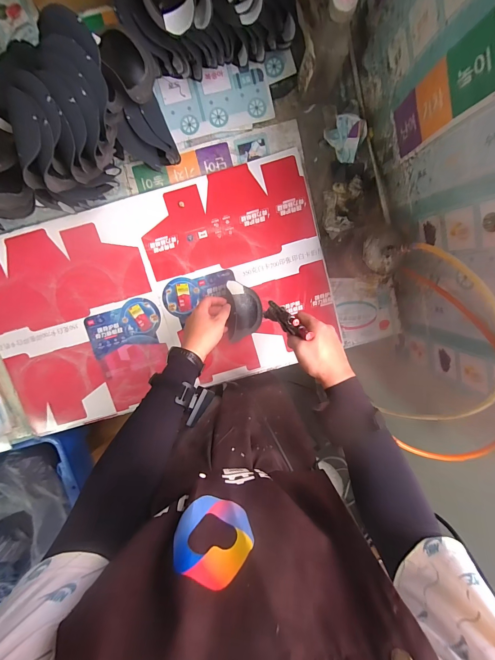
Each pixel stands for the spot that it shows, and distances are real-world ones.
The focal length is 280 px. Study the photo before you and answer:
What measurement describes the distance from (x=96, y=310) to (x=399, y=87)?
30.51 inches

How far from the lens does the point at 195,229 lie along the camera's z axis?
0.650 meters

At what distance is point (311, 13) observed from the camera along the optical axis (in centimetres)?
60.4

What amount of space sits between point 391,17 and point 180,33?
0.377 m

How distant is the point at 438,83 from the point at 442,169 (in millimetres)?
121

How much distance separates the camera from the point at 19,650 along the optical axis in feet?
0.702

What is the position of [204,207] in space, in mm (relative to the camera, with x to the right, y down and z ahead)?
(-97, -278, 643)

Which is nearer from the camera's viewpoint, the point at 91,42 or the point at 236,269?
the point at 91,42

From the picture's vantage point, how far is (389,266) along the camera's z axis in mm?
562

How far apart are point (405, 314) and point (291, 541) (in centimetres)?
62.1

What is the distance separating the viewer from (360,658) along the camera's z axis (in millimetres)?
185

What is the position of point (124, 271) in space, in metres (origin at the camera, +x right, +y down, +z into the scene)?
(-0.284, -0.135, 0.657)

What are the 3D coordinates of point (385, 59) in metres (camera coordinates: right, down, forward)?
(0.265, -0.519, 0.544)

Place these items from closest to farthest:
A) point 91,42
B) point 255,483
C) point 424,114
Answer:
point 255,483 → point 91,42 → point 424,114

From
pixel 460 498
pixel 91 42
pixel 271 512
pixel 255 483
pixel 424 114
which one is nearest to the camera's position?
pixel 271 512

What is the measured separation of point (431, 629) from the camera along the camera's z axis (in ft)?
0.783

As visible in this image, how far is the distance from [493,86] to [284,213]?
0.373 meters

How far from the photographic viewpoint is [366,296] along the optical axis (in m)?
0.682

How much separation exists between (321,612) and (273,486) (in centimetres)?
10.9

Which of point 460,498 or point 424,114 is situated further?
point 460,498

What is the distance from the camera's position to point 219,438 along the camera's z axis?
45.1 centimetres

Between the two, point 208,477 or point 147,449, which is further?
point 147,449

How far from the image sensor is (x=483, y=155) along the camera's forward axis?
406mm
